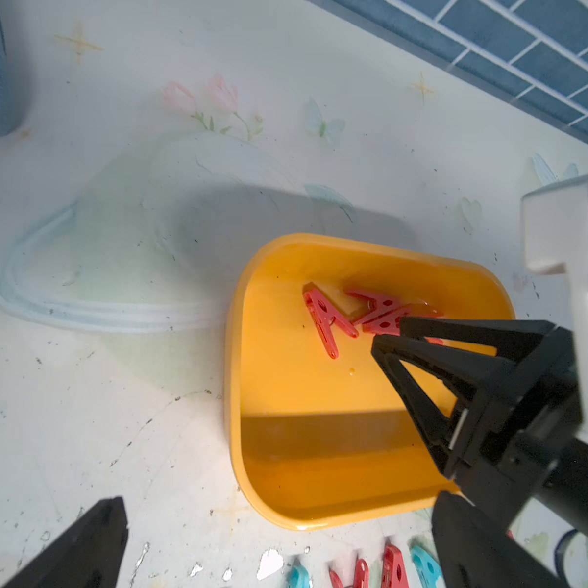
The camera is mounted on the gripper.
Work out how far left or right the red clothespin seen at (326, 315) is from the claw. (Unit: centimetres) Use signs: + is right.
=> 3.8
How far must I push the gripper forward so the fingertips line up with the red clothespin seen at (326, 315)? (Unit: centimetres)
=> 17.2
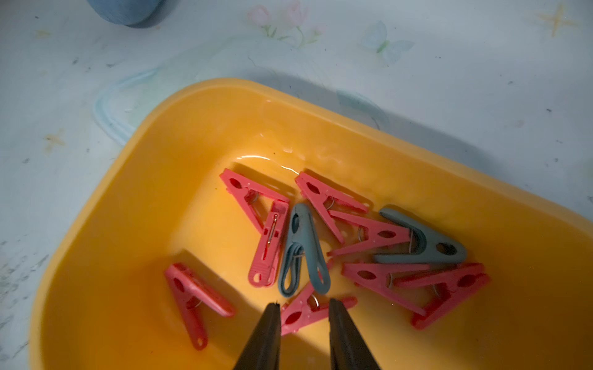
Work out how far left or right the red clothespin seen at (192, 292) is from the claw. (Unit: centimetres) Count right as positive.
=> -7.5
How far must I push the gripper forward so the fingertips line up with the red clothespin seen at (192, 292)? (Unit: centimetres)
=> 3.7
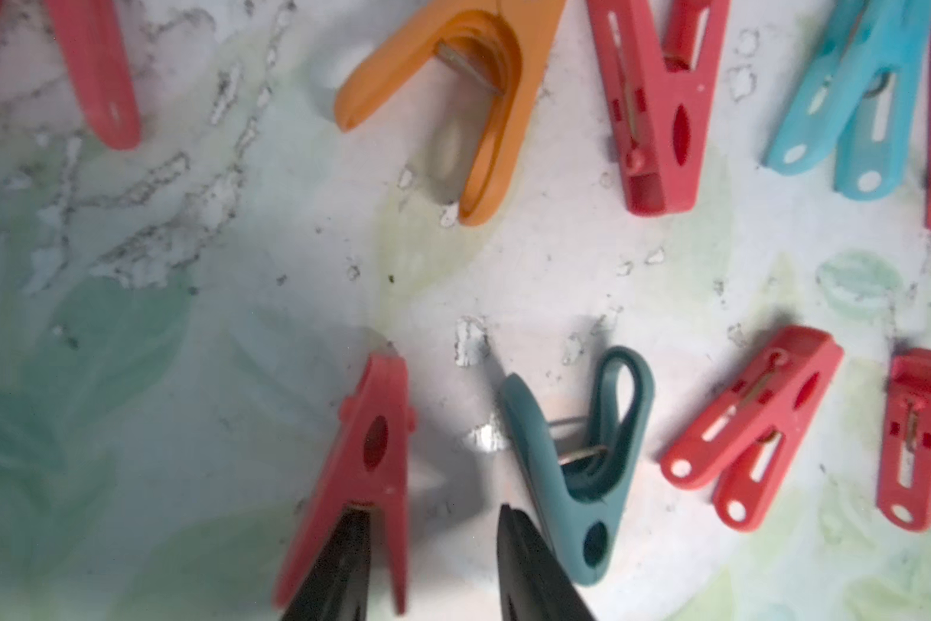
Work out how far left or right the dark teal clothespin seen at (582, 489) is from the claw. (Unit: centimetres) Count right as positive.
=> 3.6
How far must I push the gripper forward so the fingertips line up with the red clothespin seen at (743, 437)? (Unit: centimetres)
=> 1.4
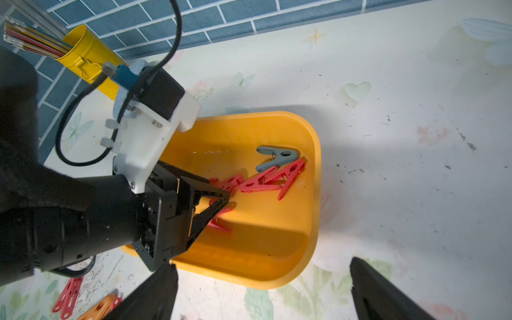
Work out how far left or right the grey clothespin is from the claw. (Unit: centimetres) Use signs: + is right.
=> 3.7
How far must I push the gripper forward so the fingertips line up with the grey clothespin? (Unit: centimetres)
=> 16.2
